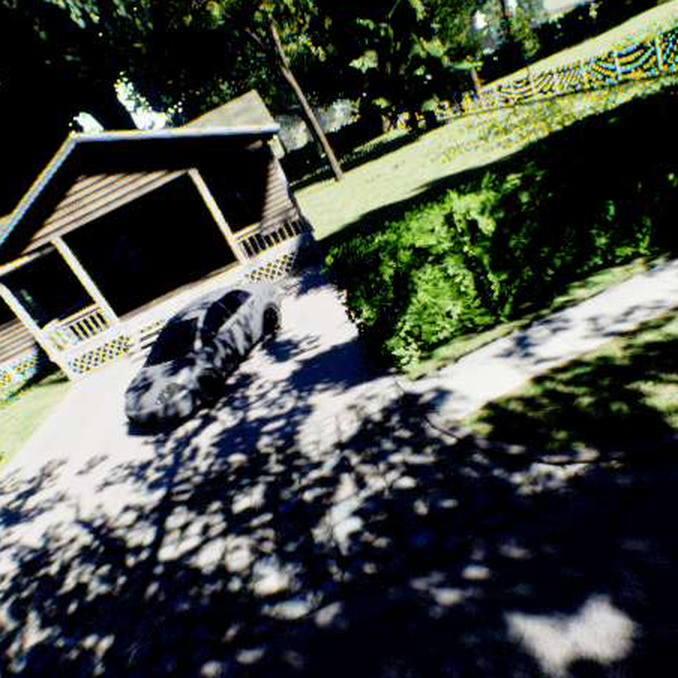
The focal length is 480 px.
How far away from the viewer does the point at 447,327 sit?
739 cm

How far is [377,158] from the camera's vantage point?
3914cm

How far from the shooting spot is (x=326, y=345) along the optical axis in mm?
10207

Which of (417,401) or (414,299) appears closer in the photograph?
(417,401)

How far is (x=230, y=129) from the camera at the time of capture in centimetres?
1483

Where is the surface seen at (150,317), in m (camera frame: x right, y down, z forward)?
(-6.67, -0.76, 17.15)

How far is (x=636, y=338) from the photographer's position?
5869 millimetres

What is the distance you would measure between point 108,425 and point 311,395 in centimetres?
625

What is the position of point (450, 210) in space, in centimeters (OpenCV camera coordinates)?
(167, -191, 715)

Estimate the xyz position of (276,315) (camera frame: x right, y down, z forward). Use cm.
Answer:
(-162, -60, 1262)

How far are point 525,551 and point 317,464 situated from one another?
10.2 ft

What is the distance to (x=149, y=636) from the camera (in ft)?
17.2

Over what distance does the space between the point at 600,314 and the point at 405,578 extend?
4.54 m

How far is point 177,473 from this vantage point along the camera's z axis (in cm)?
824

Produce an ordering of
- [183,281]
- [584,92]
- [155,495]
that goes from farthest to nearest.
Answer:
[584,92] > [183,281] > [155,495]

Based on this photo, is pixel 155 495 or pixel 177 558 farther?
pixel 155 495

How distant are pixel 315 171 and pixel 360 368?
51.9m

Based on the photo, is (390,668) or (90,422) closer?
(390,668)

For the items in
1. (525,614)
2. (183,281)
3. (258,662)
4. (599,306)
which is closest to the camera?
(525,614)

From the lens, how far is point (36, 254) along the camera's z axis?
19.4 metres

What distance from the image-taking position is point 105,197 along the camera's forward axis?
15.5 metres

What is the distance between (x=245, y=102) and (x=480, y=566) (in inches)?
940

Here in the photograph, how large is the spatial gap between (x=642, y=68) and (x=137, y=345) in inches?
917
